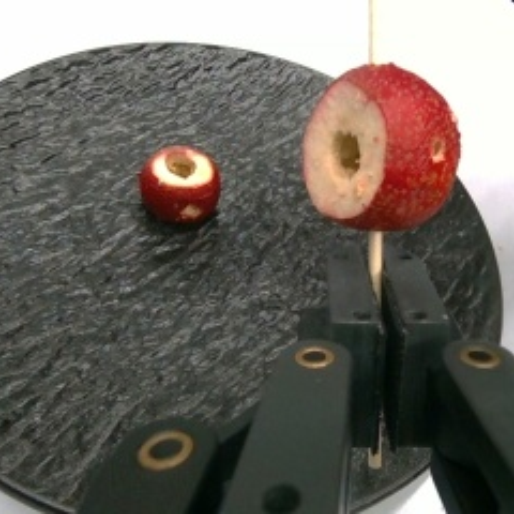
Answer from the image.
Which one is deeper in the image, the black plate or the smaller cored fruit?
the smaller cored fruit
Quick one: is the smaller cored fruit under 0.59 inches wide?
no
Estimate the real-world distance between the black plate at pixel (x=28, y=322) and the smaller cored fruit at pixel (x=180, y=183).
roughly 2.5 inches
